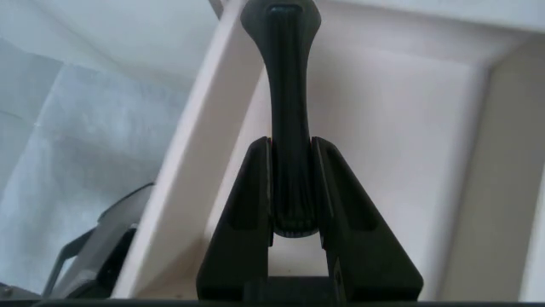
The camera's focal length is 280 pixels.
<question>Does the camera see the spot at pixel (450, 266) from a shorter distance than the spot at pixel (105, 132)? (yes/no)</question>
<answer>yes</answer>
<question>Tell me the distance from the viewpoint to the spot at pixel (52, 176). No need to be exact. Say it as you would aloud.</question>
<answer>ninety-five centimetres</answer>
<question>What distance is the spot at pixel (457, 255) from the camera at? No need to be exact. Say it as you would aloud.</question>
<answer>thirty-three centimetres</answer>
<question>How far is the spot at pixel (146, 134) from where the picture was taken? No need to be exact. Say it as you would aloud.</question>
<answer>ninety-four centimetres</answer>
